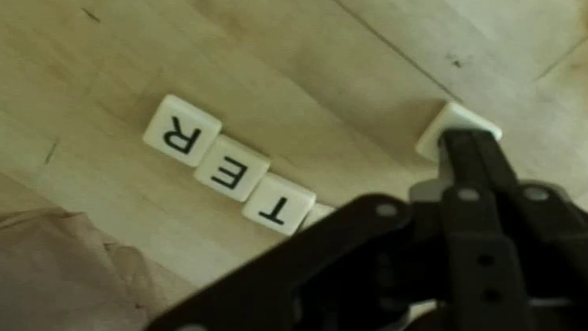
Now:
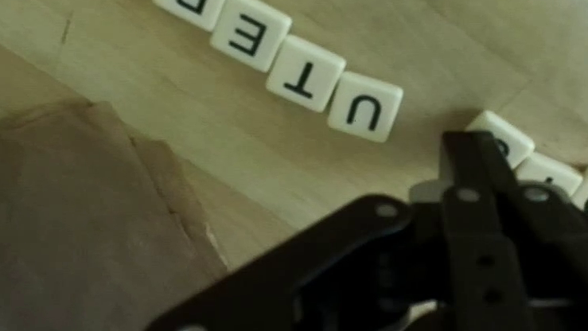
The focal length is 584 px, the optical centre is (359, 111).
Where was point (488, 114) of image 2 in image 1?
hidden
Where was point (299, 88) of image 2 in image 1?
[272, 216]
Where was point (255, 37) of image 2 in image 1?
[236, 175]
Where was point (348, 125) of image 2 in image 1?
hidden
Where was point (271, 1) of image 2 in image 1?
[254, 145]
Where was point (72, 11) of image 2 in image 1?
[59, 138]
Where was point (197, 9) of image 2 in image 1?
[184, 149]
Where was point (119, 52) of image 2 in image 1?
[102, 173]
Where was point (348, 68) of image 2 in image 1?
[318, 201]
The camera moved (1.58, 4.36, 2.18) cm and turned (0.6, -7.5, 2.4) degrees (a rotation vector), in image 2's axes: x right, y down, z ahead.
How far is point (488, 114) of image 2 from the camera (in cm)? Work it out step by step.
In image 1: hidden, so can't triangulate
Depth by eye ≈ 16.9 cm
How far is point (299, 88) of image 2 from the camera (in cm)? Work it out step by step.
In image 1: (272, 216)
Lens distortion: small
Without the rotation = (272, 216) rotated by (-0.6, 7.5, -2.4) degrees = (354, 223)
Disparity in y = 223 − 88 = 135 px
Pixels from centre = 223 − 111 = 112 px
Depth = (focal length × move down − pixels from centre × move ahead) / disparity = (584 × 4.36 − 112 × 2.18) / 135 = (2546.24 − 244.16) / 135 = 2302.08 / 135 = 17.1 cm
